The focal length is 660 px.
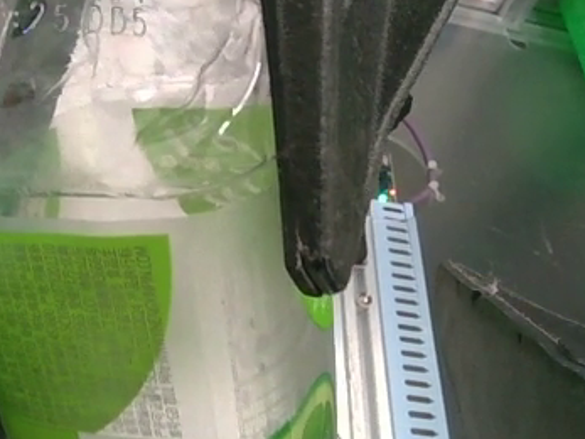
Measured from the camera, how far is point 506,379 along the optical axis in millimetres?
113

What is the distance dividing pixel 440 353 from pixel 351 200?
0.438 metres

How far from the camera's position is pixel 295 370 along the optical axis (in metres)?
0.099

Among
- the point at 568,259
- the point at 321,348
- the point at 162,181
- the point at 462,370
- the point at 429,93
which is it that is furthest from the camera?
the point at 429,93

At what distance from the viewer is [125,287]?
0.083 metres

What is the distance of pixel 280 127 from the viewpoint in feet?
0.258

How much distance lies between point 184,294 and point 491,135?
622 mm

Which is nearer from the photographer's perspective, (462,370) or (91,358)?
(91,358)

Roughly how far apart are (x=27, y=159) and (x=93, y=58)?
0.050 ft

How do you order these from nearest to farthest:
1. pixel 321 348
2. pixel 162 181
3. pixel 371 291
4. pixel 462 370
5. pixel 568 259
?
pixel 162 181, pixel 321 348, pixel 462 370, pixel 371 291, pixel 568 259

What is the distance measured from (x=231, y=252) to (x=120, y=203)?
0.015m

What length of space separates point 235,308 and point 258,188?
0.016 meters

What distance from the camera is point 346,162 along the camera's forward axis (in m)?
0.081

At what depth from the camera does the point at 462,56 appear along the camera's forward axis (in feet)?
2.404

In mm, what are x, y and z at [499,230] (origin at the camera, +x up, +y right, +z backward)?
(-9, 178, -589)

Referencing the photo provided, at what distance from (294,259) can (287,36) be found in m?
0.027

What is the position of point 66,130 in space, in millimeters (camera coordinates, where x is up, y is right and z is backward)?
(11, -28, -79)

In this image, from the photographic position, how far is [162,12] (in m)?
0.081

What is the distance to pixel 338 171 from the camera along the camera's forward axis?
0.263ft

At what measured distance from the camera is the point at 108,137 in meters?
0.079

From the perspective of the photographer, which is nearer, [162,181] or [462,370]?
[162,181]

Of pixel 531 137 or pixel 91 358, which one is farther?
pixel 531 137

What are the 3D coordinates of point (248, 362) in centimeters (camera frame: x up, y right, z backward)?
(-2.0, -0.6, -9.2)
